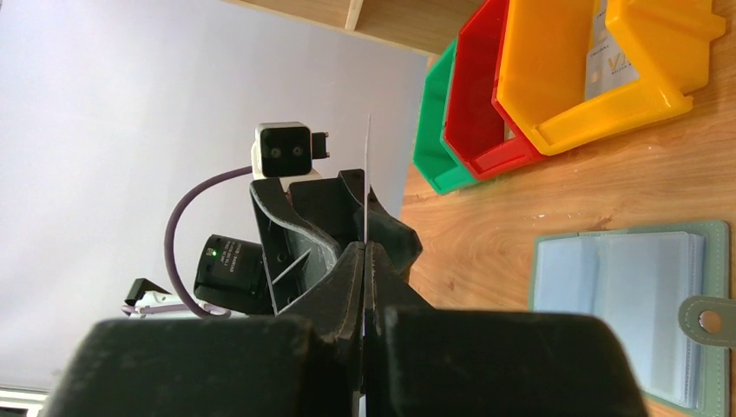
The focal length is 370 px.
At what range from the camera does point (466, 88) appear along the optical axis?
43.8cm

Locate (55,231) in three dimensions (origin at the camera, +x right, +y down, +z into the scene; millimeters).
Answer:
(-654, 53, 781)

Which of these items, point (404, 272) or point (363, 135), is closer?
point (404, 272)

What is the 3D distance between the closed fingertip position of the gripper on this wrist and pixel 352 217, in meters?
0.132

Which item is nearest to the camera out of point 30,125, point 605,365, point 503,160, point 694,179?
point 605,365

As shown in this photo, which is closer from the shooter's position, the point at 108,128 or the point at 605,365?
the point at 605,365

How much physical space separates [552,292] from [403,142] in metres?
0.653

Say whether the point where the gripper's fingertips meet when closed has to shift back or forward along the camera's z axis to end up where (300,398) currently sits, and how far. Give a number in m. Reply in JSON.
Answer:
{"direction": "back", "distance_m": 0.116}

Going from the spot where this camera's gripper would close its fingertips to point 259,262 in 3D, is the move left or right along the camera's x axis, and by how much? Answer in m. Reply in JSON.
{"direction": "left", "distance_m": 0.085}

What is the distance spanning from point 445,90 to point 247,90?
51.0 centimetres

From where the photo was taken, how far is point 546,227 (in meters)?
0.344

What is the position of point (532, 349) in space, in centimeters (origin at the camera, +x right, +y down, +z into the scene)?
(1.5, 1.2, 3.2)

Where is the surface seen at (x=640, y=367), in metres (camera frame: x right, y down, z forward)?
(0.164, 0.095, 0.219)

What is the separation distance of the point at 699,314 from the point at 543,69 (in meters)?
0.223

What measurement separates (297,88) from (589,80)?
0.689m

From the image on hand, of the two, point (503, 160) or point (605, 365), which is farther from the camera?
point (503, 160)

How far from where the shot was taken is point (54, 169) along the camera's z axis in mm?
785

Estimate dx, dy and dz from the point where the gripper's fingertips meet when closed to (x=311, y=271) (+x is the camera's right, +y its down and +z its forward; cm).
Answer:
(-2.4, 1.9, 6.4)

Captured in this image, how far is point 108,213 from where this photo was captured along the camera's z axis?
80.0 centimetres

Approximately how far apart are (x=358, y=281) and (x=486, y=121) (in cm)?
38.5

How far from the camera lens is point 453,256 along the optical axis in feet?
1.743

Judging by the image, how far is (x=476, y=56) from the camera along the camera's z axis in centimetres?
44.5

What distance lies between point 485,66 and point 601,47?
0.154 m

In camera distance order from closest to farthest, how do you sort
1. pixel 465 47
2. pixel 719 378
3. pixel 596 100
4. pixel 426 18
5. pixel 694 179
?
pixel 719 378
pixel 694 179
pixel 596 100
pixel 465 47
pixel 426 18

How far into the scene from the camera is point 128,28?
0.819 m

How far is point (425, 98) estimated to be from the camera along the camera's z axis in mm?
556

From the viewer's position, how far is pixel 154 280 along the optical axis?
0.807m
